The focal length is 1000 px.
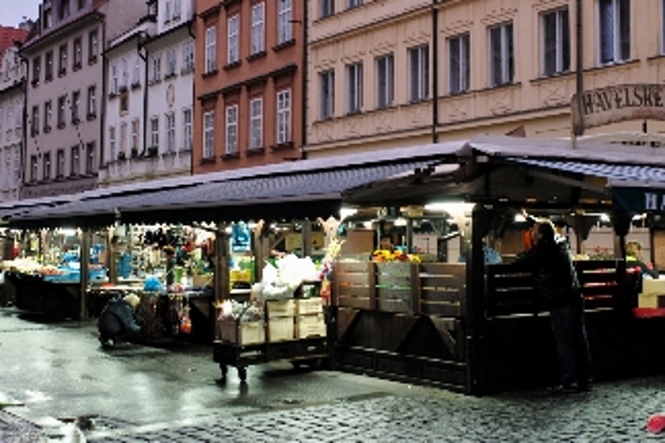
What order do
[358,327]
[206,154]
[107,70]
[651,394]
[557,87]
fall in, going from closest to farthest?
1. [651,394]
2. [358,327]
3. [557,87]
4. [206,154]
5. [107,70]

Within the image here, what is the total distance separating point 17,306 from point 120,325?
12565mm

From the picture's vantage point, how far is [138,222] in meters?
19.1

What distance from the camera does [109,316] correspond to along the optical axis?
57.0 feet

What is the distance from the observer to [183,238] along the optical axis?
2244cm

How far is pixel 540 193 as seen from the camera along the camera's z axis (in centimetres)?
1268

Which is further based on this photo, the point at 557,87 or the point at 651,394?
the point at 557,87

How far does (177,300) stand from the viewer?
18.4 m

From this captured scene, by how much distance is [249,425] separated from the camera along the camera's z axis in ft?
31.6

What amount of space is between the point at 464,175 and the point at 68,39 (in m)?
45.4

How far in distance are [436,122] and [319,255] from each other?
25.0ft

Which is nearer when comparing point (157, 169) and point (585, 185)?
point (585, 185)

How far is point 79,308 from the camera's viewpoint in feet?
78.0

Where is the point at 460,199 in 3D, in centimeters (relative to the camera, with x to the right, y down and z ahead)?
(148, -25, 1157)

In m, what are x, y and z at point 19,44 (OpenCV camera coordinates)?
(-18.98, -10.76, 59.61)

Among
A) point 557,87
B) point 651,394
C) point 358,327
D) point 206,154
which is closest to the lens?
point 651,394

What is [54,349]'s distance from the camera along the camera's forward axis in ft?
56.2

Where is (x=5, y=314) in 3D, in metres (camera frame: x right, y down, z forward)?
(-8.64, 2.46, 26.27)

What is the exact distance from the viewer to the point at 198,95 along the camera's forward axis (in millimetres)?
40341

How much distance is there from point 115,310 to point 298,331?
5.17 meters

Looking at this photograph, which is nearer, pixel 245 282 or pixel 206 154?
pixel 245 282

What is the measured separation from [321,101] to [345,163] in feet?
54.8

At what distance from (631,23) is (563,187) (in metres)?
10.6
